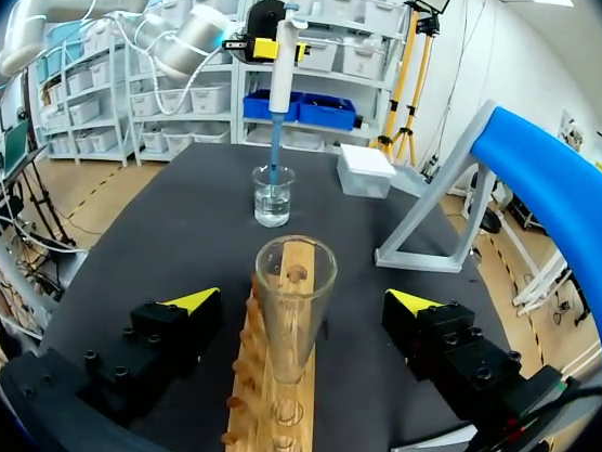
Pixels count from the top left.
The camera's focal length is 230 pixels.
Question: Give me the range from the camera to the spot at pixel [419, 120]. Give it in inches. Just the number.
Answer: 76.5

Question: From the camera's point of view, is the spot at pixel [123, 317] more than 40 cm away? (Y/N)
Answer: N

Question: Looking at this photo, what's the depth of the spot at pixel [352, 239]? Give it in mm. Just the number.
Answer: 371

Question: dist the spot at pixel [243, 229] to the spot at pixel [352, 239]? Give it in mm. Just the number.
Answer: 179

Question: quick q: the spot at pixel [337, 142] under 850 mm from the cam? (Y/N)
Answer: N

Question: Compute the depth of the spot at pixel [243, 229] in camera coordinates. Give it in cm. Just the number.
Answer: 36.2

